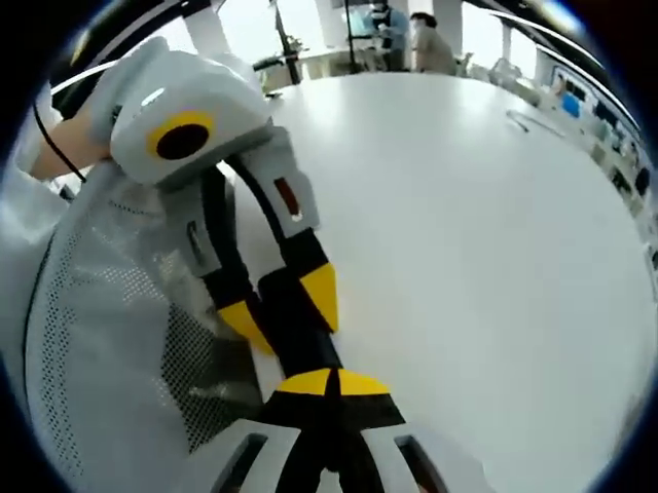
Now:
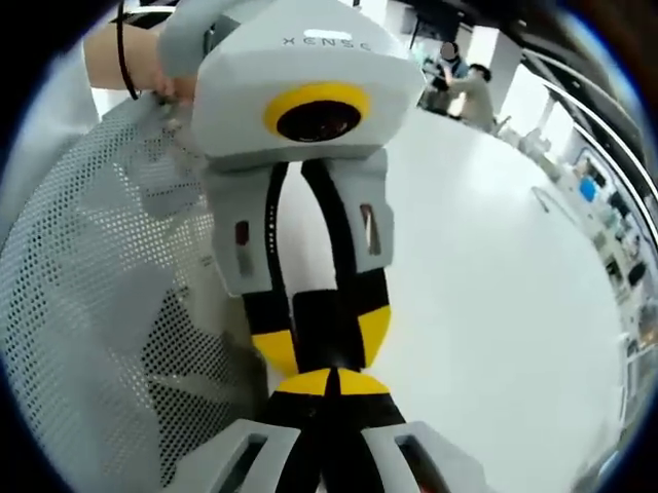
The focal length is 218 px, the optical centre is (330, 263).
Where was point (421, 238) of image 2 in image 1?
[385, 192]
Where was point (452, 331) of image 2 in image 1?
[437, 275]
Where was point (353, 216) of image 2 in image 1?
[270, 192]
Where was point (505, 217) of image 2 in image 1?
[480, 147]
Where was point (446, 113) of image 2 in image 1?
[409, 68]
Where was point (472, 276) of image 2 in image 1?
[450, 214]
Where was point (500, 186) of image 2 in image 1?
[470, 119]
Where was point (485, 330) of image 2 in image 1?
[478, 266]
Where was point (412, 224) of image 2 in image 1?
[374, 181]
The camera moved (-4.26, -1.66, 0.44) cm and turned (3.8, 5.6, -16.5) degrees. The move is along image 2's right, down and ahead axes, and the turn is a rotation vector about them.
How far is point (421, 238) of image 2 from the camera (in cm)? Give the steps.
Same point in image 1: (385, 192)
Lens distortion: small
Without the rotation = (385, 192) rotated by (-3.8, -5.6, 16.5) degrees = (377, 224)
Shift in x = 377 - 421 = -44 px
Pixels from centre = 377 - 330 = 47 px
Depth = (focal length × move right - pixels from centre × move ahead) / shift = (218 × (-4.26) - 47 × 0.44) / (-44) = (-928.68 - 20.68) / (-44) = -949.36 / (-44) = 21.6 cm
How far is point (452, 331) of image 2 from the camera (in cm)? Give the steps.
Same point in image 1: (437, 275)
Lens distortion: too large to triangulate
Depth ≈ 15.7 cm
